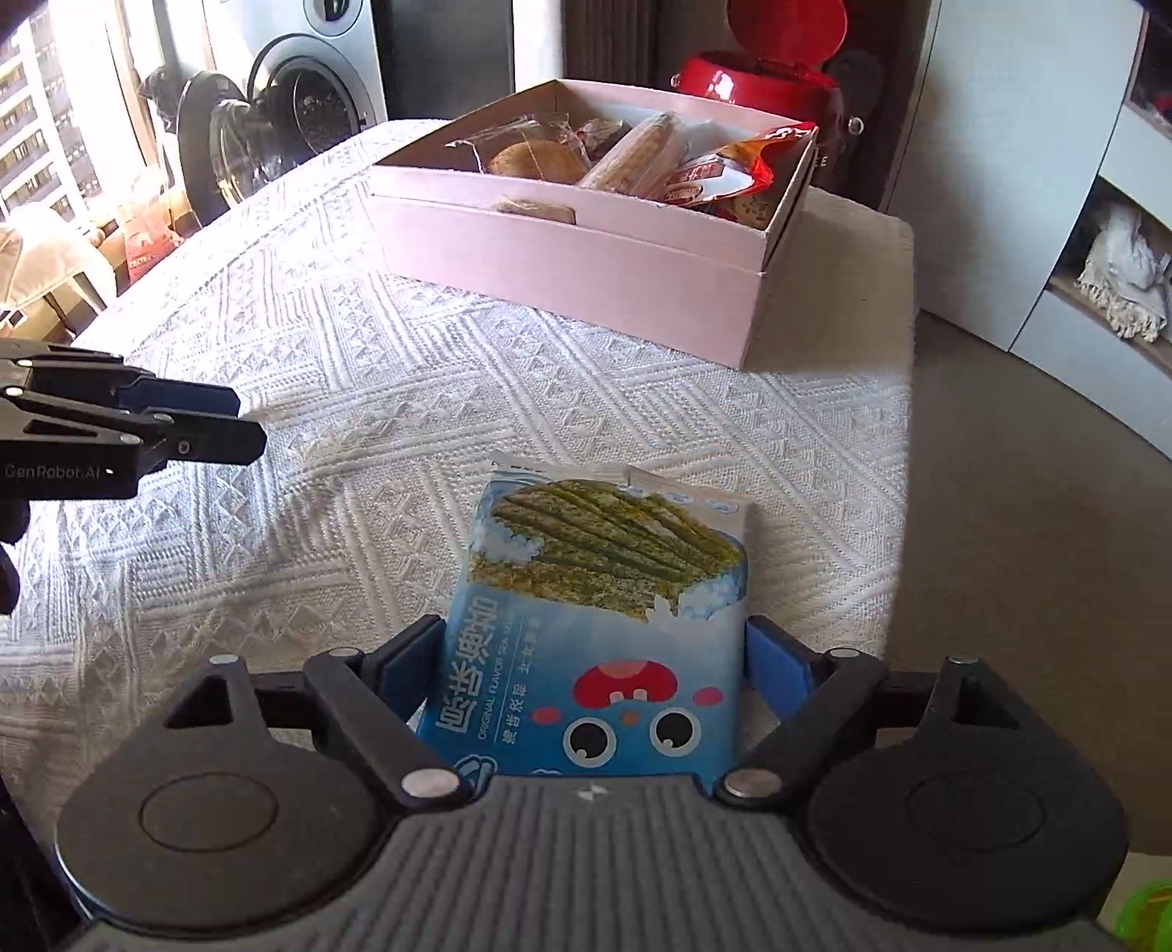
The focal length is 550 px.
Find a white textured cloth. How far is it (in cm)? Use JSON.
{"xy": [384, 384], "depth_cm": 22.4}
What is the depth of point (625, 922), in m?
0.037
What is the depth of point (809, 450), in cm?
20.4
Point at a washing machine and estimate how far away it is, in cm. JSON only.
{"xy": [294, 84], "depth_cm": 88.1}
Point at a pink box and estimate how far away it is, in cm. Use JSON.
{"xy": [681, 279], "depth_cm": 20.3}
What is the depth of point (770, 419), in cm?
21.3
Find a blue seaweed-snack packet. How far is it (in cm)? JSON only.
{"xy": [595, 639], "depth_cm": 12.4}
